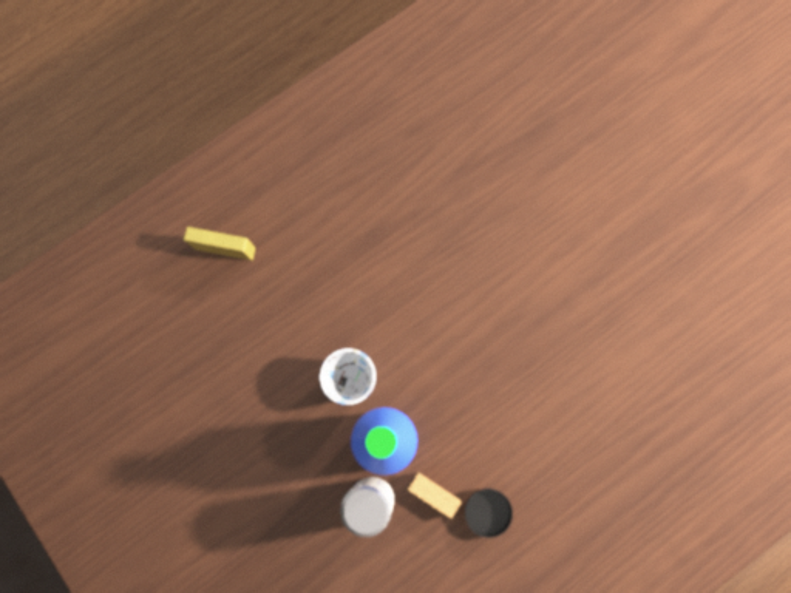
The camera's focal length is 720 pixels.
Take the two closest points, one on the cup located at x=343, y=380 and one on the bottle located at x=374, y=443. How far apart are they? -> Around 0.02 metres
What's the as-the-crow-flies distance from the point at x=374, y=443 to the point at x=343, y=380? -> Around 0.22 metres
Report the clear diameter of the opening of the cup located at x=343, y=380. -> Around 0.06 metres
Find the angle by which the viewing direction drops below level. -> Around 80°
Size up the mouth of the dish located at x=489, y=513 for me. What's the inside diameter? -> Around 0.06 metres
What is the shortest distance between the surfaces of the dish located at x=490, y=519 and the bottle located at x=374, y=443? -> Around 0.09 metres
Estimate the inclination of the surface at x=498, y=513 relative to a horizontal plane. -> Around 0°
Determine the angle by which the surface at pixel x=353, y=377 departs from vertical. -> Around 90°
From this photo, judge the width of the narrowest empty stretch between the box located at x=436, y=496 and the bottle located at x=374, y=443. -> Around 0.02 metres
